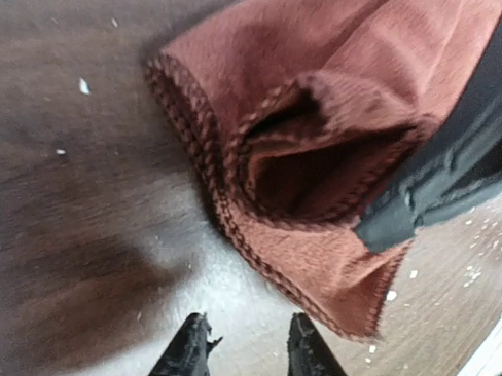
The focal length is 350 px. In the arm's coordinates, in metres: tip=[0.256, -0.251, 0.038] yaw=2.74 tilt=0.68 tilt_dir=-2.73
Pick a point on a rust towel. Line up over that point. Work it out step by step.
Rust towel: at (298, 95)
Where the gripper would land: (208, 297)
Offset right in the image ~ 0.007 m
Offset up in the image ~ 0.067 m
Image right, in the arm's axes = (cos(yaw), sin(yaw)) = (cos(2.74), sin(2.74)) = (-0.920, 0.391)
Image up, in the arm's axes = (-sin(yaw), cos(yaw)) = (-0.391, -0.920)
Move = offset right * image right + offset up * image up = 0.007 * (-0.920, 0.391) + 0.067 * (-0.391, -0.920) = (-0.033, -0.059) m
Target = tip + move = (0.256, -0.251) + (-0.033, -0.059) = (0.223, -0.310) m
Length of the move = sqrt((-0.033)**2 + (-0.059)**2) = 0.068 m
Lined up before moving (within 0.02 m)? 0.068 >= 0.02, so no
